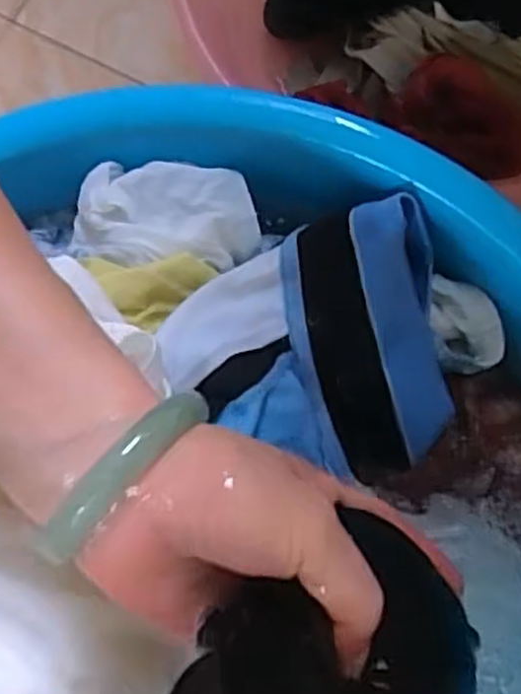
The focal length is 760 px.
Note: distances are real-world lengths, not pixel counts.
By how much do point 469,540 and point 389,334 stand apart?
114mm

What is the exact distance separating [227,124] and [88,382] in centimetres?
18.0

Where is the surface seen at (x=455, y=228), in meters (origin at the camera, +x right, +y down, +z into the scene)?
(0.100, -0.063, 0.383)

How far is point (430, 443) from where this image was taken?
1.336ft

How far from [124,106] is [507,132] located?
230mm

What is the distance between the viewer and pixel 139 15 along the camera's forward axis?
1.862ft

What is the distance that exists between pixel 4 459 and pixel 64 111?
8.01 inches

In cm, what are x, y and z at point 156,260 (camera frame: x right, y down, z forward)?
(-5.1, -4.6, 38.4)

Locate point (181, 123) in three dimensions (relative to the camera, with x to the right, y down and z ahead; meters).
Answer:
(-0.041, -0.117, 0.383)

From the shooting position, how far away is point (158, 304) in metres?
0.39

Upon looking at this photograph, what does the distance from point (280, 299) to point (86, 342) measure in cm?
14.6

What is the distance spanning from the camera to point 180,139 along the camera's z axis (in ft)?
1.27

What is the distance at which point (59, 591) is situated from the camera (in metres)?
0.33

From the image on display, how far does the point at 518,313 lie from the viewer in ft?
1.29

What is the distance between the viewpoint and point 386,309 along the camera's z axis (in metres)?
0.38

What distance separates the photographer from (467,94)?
17.19 inches

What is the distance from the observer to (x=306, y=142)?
14.84 inches
